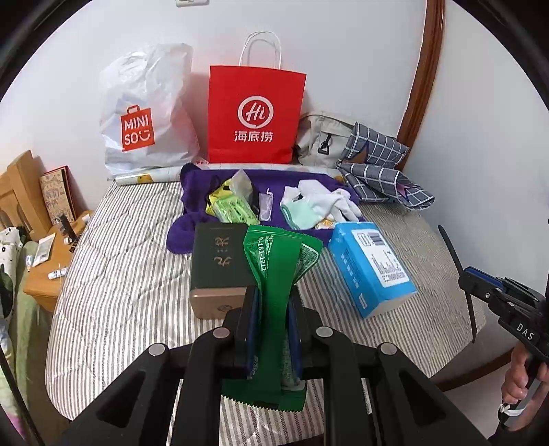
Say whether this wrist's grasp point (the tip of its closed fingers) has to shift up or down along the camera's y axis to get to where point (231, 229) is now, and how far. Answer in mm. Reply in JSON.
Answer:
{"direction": "up", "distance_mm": 48}

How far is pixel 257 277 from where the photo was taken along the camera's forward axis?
12.3 centimetres

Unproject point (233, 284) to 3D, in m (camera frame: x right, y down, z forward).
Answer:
(-0.042, 0.051, 0.228)

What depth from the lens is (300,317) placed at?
0.088m

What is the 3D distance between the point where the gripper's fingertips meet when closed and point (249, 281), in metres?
0.107

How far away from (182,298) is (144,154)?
1.119 feet

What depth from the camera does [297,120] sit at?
47.5 cm

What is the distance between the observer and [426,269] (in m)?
0.379

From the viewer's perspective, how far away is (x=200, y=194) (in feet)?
1.328

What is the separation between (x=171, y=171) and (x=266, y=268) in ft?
1.397

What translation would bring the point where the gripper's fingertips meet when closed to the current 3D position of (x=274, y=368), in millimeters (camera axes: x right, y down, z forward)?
(2, 26, -45)

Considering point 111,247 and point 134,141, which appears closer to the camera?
point 111,247

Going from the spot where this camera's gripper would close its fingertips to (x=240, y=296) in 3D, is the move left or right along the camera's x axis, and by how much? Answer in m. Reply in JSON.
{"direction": "left", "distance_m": 0.034}

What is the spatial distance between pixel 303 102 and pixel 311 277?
52.6 cm

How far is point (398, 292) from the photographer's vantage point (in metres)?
0.254

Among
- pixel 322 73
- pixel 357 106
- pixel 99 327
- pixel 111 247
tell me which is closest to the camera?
pixel 99 327

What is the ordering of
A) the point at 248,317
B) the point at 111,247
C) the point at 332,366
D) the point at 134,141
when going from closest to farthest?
the point at 332,366 → the point at 248,317 → the point at 111,247 → the point at 134,141

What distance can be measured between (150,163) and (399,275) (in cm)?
54.9

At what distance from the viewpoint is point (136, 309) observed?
9.52 inches

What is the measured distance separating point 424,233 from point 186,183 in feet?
2.050

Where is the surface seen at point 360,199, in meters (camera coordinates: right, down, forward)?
(0.220, -0.096, 0.479)

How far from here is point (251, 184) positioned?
428 mm

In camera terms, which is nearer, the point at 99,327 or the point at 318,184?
the point at 99,327

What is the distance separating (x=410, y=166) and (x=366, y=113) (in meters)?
0.286

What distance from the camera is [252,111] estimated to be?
43.5 centimetres

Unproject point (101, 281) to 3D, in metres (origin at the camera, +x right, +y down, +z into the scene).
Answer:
(-0.276, 0.069, 0.254)

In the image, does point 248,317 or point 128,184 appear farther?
point 128,184
